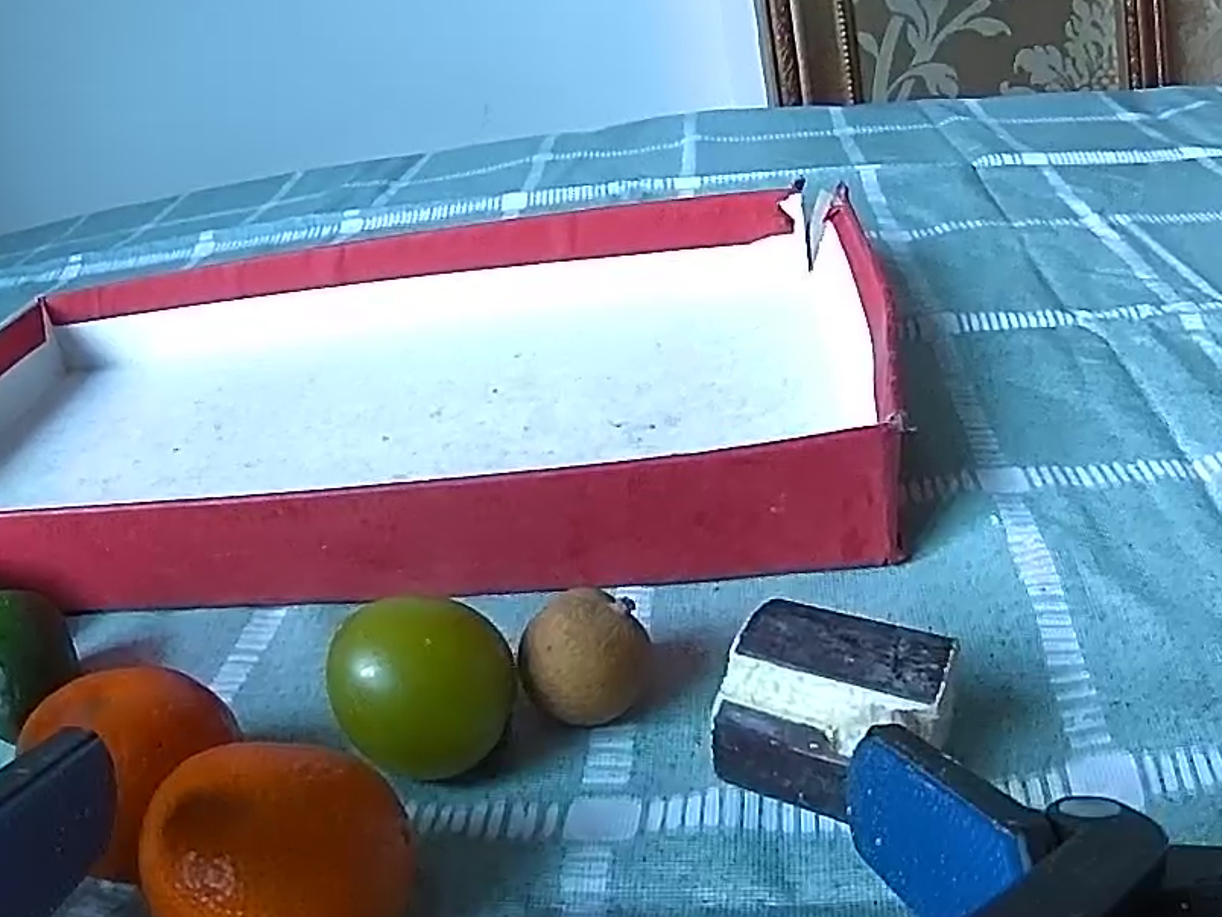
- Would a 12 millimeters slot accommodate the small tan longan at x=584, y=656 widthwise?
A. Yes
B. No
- B
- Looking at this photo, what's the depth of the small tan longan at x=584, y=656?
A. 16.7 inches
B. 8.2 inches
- B
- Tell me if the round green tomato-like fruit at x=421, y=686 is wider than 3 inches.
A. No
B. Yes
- A
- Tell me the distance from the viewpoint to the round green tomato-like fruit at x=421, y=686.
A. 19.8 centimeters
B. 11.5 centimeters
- A
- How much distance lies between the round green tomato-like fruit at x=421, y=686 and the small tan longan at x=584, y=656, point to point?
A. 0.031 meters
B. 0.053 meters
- A
